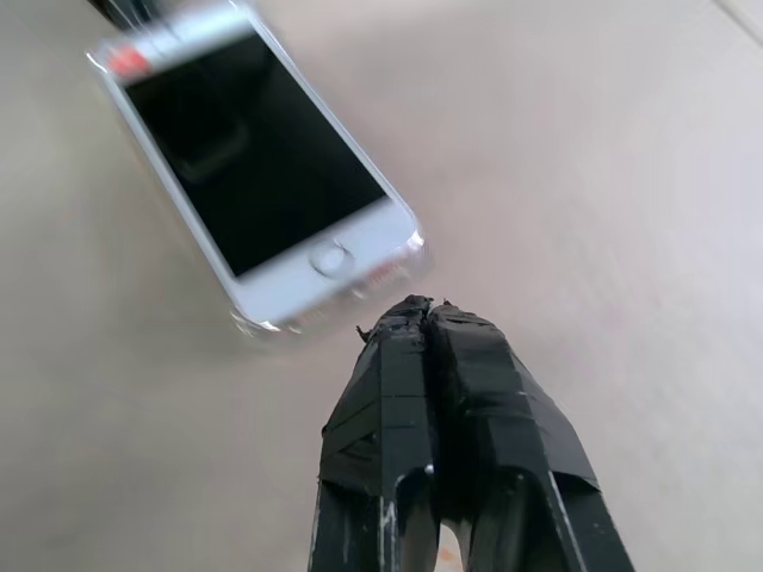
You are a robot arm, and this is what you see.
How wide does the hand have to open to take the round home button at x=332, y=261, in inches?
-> 0.5 inches.
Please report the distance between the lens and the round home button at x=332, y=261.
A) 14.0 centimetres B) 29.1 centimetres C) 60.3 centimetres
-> A)
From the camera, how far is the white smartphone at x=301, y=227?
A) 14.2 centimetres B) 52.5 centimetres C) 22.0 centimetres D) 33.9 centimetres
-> A)
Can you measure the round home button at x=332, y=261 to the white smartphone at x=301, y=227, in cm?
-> 1.4 centimetres.
